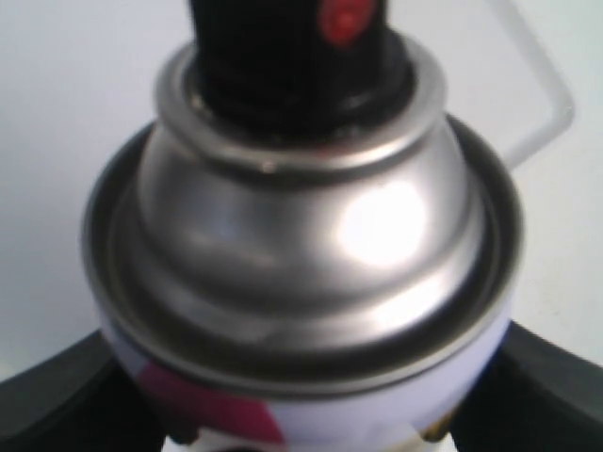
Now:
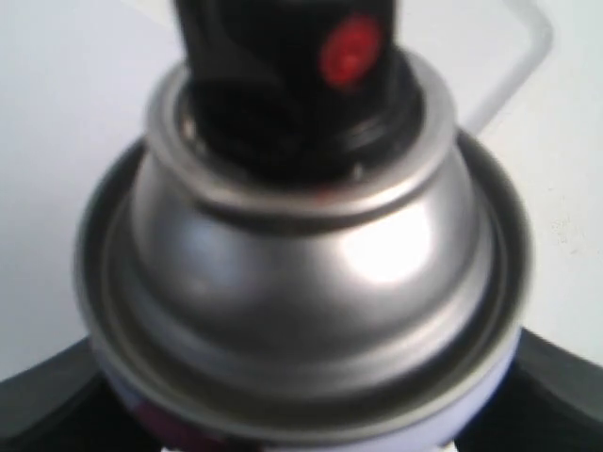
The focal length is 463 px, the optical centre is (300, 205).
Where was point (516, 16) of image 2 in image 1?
[544, 87]
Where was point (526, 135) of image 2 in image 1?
[533, 197]
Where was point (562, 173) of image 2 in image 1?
[559, 241]
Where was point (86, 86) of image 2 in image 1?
[142, 49]
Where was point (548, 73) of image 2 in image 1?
[563, 147]
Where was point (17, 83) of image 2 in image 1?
[78, 30]
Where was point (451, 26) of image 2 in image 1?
[485, 82]
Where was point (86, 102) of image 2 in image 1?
[138, 64]
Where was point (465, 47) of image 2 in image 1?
[494, 104]
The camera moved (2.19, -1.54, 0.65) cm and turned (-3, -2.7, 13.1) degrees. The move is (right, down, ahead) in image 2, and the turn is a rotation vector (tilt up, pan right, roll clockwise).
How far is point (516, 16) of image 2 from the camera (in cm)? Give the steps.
Same point in image 1: (544, 87)
Lens distortion: small
With the camera's turn undone = (544, 87) rotated by (3, 2.7, -13.1) degrees = (539, 0)
Shift in x = 539 - 516 = 23 px
Pixels from centre = 539 - 300 = 239 px
Depth = (focal length · move right - pixels from centre · move ahead) / shift = (463 · 2.19 - 239 · 0.65) / 23 = (1013.97 - 155.35) / 23 = 858.62 / 23 = 37.3 cm
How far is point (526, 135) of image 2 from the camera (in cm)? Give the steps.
Same point in image 1: (533, 197)
Lens distortion: small
With the camera's turn undone = (533, 197) rotated by (3, 2.7, -13.1) degrees = (551, 116)
Shift in x = 551 - 526 = 25 px
Pixels from centre = 551 - 300 = 251 px
Depth = (focal length · move right - pixels from centre · move ahead) / shift = (463 · 2.19 - 251 · 0.65) / 25 = (1013.97 - 163.15) / 25 = 850.82 / 25 = 34.0 cm
